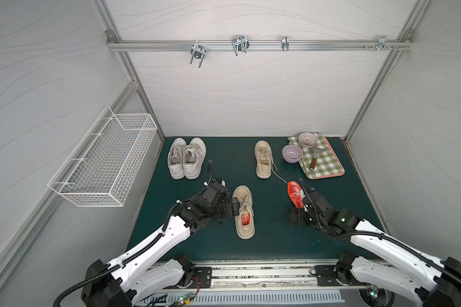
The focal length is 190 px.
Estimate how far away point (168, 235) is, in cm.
48.9
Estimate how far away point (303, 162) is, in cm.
109.8
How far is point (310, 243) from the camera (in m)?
0.83
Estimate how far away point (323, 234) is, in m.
0.59
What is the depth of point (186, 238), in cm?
52.7
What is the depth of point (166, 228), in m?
0.50
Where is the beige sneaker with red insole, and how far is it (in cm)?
(262, 149), 107.9 cm
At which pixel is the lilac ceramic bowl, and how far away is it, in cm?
(291, 153), 112.5 cm
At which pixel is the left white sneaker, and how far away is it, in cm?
(175, 159), 104.0 cm
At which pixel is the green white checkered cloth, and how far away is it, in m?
(322, 165), 1.099 m
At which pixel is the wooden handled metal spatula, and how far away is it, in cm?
(317, 151), 113.6 cm
